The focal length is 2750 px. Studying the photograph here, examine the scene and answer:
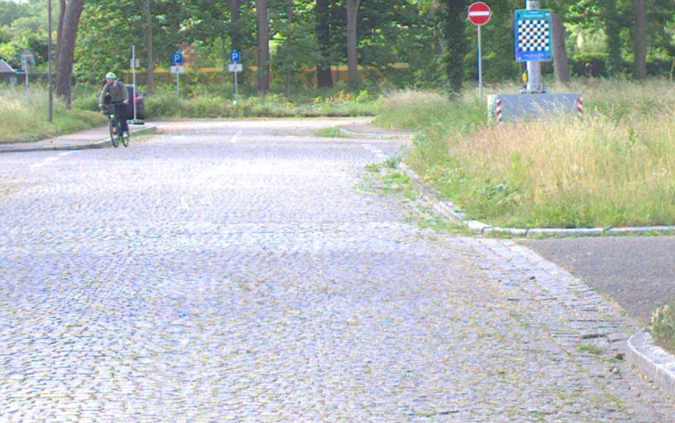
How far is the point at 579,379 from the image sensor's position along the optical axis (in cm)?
1405

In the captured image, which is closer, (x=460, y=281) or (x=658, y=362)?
(x=658, y=362)

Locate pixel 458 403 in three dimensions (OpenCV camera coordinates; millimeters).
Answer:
(565, 886, 12828)

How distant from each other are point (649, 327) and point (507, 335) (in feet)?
4.19

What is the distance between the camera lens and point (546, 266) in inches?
868

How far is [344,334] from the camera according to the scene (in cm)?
1598

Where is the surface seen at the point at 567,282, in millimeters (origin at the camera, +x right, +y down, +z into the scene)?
(1697, 520, 20373)

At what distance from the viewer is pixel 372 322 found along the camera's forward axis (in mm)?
16817

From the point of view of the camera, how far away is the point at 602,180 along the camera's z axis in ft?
90.3

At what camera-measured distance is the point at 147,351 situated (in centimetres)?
1488

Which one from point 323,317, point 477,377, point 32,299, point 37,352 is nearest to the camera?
point 477,377

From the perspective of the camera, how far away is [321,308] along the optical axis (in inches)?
694

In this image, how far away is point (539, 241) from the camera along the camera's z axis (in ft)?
82.5

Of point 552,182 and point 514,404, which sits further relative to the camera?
point 552,182

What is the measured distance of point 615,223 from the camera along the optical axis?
26.5 meters

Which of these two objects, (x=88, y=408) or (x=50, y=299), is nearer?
(x=88, y=408)

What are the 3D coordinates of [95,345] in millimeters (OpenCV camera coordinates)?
(-1349, 742, 15331)

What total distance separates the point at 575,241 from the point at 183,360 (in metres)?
10.8

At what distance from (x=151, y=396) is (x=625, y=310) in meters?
6.05

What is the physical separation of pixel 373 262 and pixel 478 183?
11.6 metres

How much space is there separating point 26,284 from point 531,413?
7.92 metres

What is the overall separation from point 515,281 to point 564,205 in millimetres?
6786

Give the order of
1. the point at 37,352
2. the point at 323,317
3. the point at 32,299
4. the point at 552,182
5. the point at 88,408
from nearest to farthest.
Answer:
the point at 88,408 → the point at 37,352 → the point at 323,317 → the point at 32,299 → the point at 552,182
